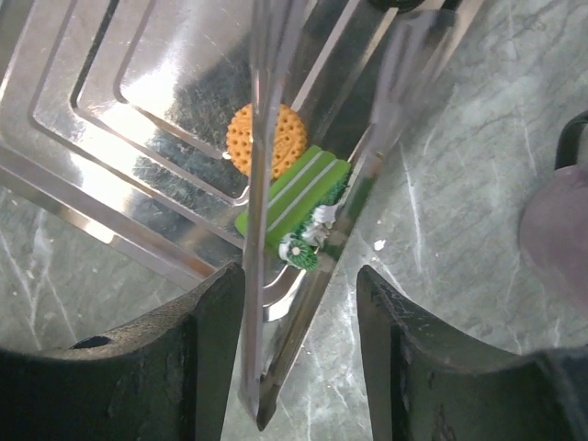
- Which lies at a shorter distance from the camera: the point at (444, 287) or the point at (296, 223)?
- The point at (296, 223).
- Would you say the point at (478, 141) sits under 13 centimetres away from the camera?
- No.
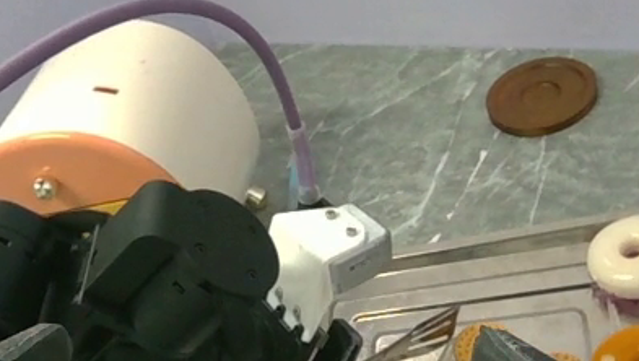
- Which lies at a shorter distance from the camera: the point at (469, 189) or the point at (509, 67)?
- The point at (469, 189).
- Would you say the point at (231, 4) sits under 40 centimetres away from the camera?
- No.
